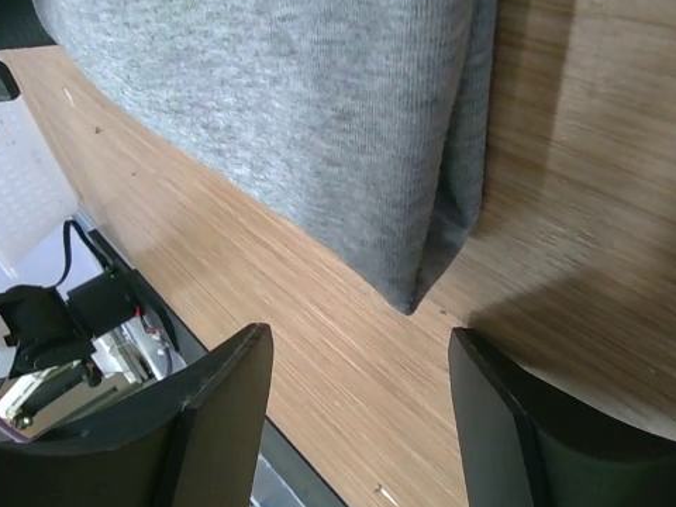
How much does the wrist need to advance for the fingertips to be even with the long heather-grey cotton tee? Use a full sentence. The remaining forward travel before the fingers are even with the long heather-grey cotton tee is 0.5 inches.
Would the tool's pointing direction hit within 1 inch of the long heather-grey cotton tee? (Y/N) N
